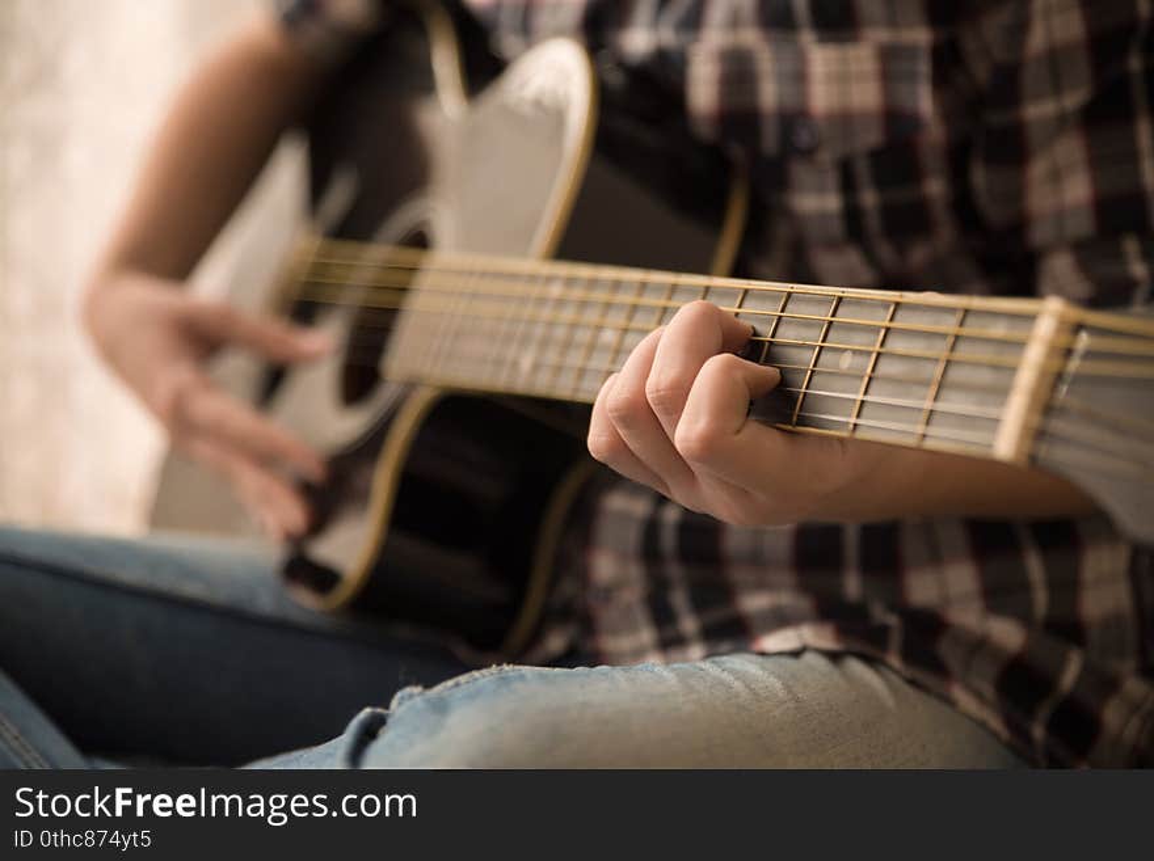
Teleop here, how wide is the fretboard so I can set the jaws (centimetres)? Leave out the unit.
4.6
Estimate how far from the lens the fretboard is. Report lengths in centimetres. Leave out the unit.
59.1
